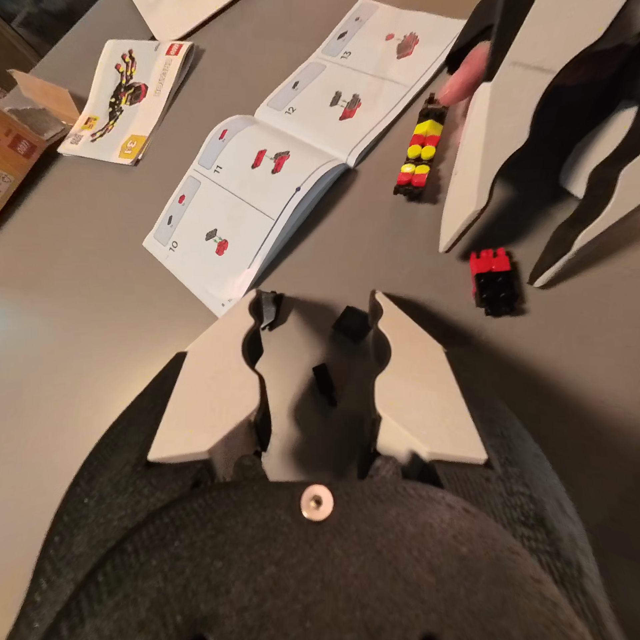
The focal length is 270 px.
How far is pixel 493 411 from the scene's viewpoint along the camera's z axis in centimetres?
7.2

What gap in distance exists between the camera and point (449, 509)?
1.95 inches

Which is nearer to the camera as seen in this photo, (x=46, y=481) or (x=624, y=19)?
(x=624, y=19)

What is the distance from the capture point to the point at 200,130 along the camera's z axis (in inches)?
9.01

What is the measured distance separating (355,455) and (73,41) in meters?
0.551

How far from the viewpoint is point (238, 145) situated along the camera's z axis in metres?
0.188

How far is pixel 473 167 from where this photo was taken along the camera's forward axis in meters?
0.110

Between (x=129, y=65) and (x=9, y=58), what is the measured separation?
250.8 centimetres

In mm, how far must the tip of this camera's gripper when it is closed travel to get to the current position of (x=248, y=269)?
52

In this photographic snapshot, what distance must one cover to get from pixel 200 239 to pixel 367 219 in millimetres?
115

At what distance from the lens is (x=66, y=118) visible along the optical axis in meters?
0.278

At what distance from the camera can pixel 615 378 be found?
119 mm

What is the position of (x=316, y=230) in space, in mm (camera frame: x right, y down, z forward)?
(-2, -59, 176)

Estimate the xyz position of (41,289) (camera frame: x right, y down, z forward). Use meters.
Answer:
(-0.231, -0.025, 0.222)

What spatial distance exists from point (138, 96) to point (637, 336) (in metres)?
0.405

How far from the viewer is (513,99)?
0.320ft

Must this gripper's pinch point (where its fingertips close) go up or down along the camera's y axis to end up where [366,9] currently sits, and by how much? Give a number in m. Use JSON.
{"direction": "up", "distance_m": 0.236}

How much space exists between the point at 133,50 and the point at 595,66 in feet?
1.208

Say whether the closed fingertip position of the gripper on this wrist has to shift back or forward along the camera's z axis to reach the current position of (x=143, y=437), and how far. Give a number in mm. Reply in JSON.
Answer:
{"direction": "back", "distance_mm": 87}

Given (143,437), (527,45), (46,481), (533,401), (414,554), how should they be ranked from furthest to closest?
1. (46,481)
2. (533,401)
3. (527,45)
4. (143,437)
5. (414,554)

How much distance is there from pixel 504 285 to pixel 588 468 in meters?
0.085

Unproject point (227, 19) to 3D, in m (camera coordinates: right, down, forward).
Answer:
(-0.090, -0.294, 0.263)

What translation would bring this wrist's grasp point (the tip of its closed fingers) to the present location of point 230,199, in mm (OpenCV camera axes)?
(-61, -66, 29)

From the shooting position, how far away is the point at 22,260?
23.8cm

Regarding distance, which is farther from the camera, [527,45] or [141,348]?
[141,348]

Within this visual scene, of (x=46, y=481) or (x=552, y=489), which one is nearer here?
(x=552, y=489)

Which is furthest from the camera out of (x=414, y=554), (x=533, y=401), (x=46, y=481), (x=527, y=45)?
(x=46, y=481)
